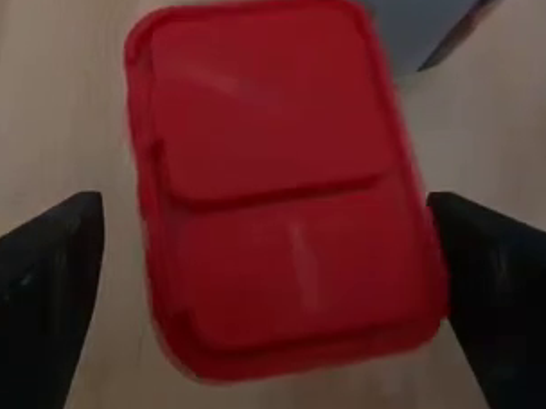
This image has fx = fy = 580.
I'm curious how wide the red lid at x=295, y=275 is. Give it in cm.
about 5 cm
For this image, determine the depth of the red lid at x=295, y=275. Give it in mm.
about 90 mm
